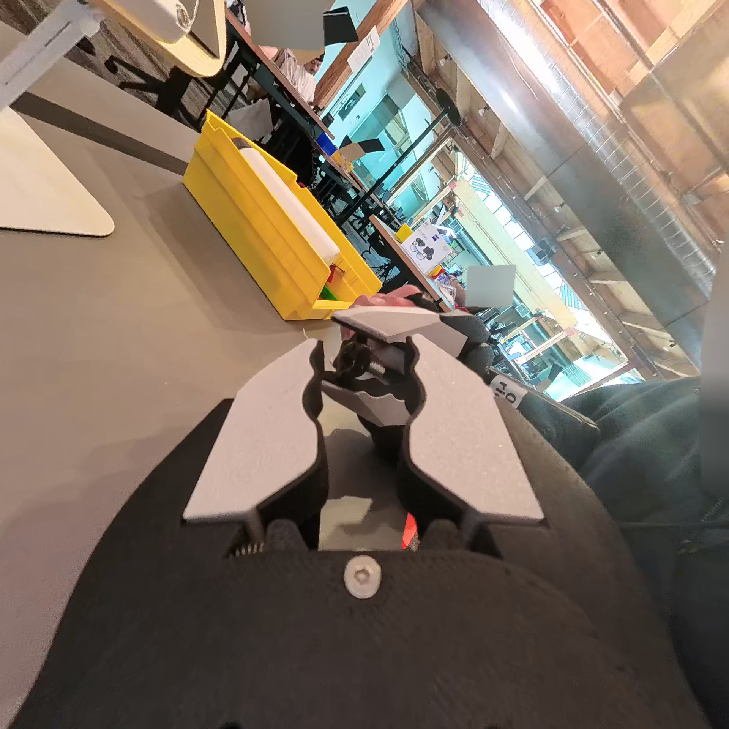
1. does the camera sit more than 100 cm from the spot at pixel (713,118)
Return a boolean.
true
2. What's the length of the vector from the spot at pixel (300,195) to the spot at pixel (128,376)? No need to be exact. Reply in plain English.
Close to 50 cm.
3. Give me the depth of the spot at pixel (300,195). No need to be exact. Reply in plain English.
That's 59 cm.
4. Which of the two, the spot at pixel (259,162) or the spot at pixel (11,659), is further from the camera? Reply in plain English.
My answer is the spot at pixel (259,162).
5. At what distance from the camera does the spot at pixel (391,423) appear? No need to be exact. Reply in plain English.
Close to 18 cm.
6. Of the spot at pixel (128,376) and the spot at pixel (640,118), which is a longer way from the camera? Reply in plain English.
The spot at pixel (640,118) is farther.
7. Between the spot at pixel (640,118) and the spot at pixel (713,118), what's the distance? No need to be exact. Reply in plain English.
Best guess: 62 cm.
